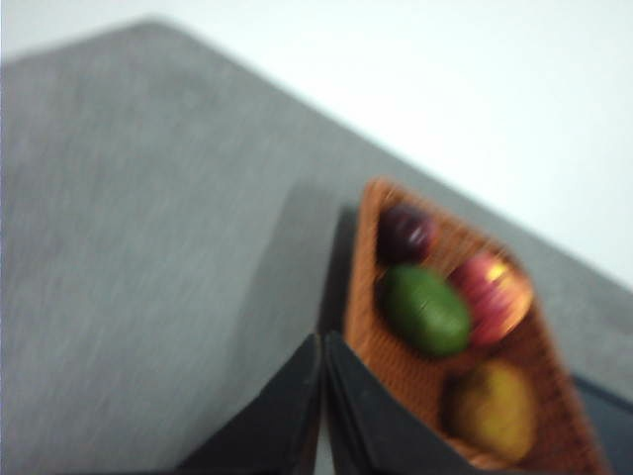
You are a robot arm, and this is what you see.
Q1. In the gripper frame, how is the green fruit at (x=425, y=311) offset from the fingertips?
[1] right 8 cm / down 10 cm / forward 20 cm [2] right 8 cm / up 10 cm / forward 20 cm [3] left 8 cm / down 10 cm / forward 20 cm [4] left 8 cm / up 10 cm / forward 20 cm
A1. [1]

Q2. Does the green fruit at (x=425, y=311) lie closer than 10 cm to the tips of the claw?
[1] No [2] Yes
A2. [1]

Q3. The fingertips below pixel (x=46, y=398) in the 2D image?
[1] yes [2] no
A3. [2]

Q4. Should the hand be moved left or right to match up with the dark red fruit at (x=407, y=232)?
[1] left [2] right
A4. [2]

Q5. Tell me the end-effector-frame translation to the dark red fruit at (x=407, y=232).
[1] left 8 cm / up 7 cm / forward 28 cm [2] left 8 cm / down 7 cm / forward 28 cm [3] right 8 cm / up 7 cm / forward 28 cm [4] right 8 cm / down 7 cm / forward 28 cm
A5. [4]

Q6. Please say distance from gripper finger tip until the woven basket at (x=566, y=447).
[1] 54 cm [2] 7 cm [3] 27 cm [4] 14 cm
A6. [3]

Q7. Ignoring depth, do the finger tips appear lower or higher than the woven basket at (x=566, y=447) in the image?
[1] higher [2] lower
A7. [1]

